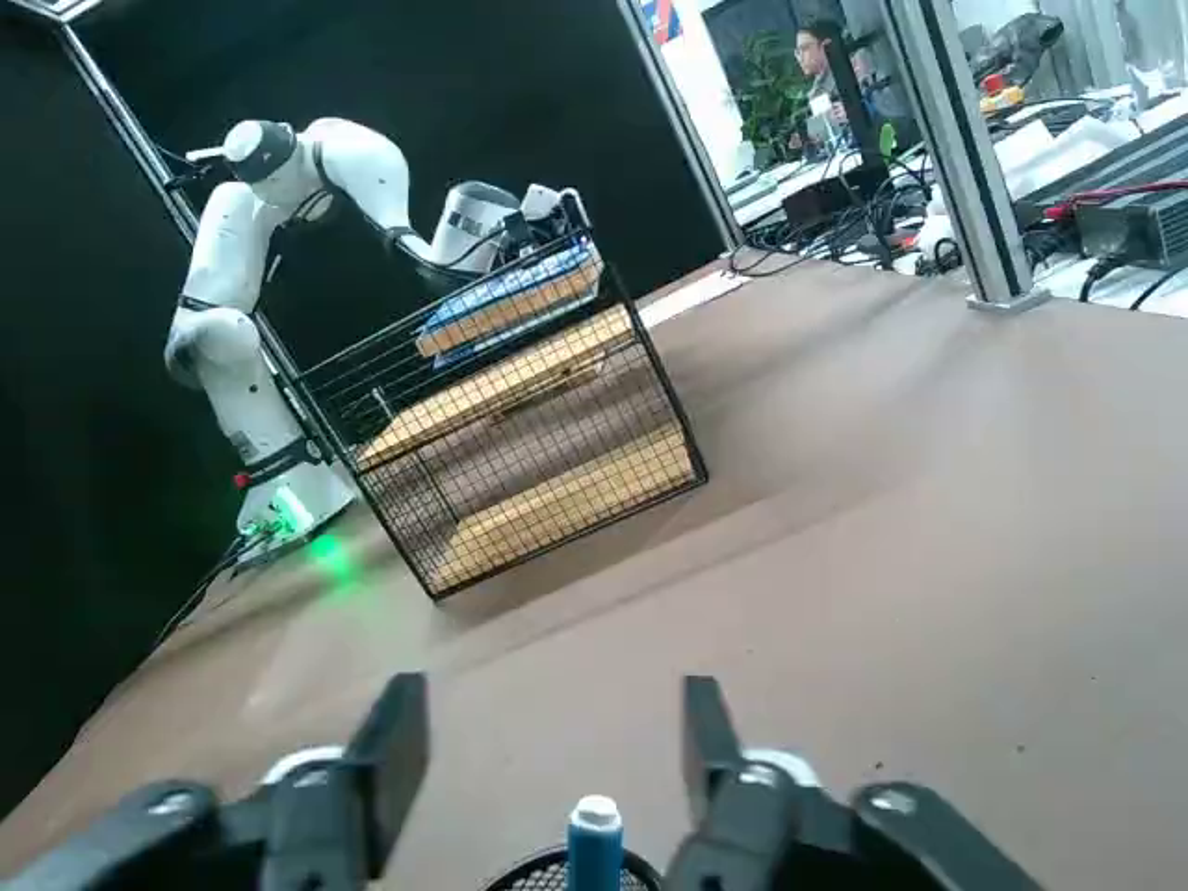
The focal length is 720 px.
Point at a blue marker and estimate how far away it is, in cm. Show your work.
Position in the image: (594, 823)
Endpoints: (567, 842), (622, 842)
Span in the image = 622 - 567 = 55 px
True span ≈ 1.3 cm
Distance from the camera = focal length · true span / span in the image = 720 · 1.3 / 55 = 17.0 cm
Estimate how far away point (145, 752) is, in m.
0.71
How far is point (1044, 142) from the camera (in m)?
0.84
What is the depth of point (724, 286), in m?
1.47
